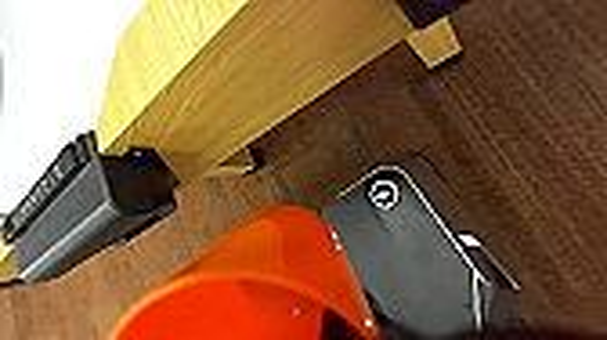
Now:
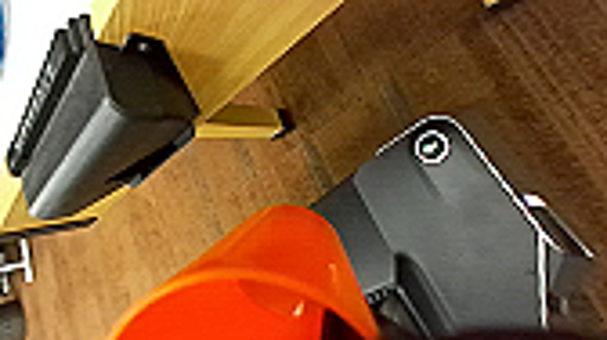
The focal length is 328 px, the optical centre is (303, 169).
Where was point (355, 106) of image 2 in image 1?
[321, 146]
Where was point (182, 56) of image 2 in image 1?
[168, 153]
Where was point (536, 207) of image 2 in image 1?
[472, 248]
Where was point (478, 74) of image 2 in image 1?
[425, 122]
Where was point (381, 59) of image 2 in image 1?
[343, 105]
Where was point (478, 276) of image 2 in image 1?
[426, 309]
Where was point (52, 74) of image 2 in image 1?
[59, 174]
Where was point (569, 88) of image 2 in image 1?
[498, 138]
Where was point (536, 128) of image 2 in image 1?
[475, 171]
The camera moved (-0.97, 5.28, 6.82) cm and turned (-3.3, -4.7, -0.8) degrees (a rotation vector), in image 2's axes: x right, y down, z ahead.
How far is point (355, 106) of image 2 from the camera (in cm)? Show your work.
In image 1: (321, 146)
Lens distortion: small
Corrected for the turn = (321, 146) rotated by (3.3, 4.7, 0.8) degrees = (349, 127)
Parallax in y = 127 - 106 = 21 px
Pixels from centre = 127 - 169 = -42 px
Depth = (focal length * move down - pixels from centre * move ahead) / parallax = (328 * 5.28 - (-42) * 6.82) / 21 = (1731.84 - (-286.44)) / 21 = 2018.28 / 21 = 96.1 cm
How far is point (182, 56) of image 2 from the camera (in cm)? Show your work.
In image 1: (168, 153)
Lens distortion: small
Corrected for the turn = (168, 153) rotated by (3.3, 4.7, 0.8) degrees = (198, 133)
Parallax in y = 133 - 56 = 77 px
Pixels from centre = 133 - 169 = -36 px
Depth = (focal length * move down - pixels from centre * move ahead) / parallax = (328 * 5.28 - (-36) * 6.82) / 77 = (1731.84 - (-245.52)) / 77 = 1977.36 / 77 = 25.7 cm
